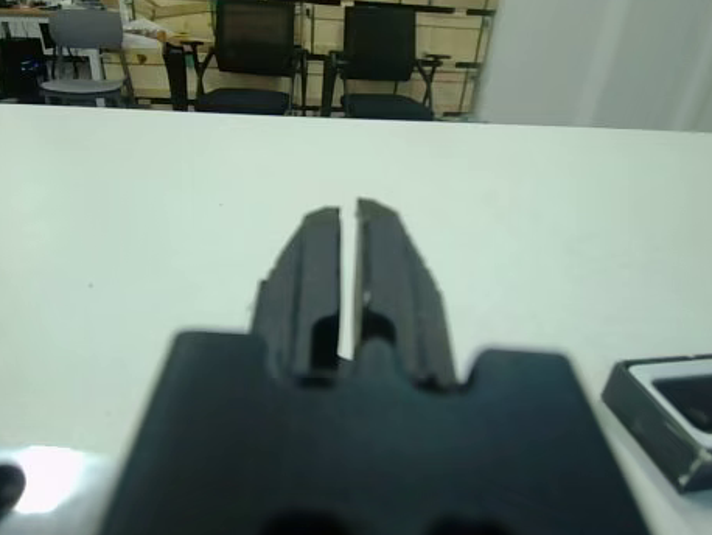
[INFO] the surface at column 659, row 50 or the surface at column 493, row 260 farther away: The surface at column 659, row 50
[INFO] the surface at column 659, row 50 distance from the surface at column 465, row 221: 3.050 m
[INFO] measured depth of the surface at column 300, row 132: 0.582 m
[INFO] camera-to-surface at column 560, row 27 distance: 2.598 m
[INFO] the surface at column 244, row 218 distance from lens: 0.348 m
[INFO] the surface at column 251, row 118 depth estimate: 0.628 m
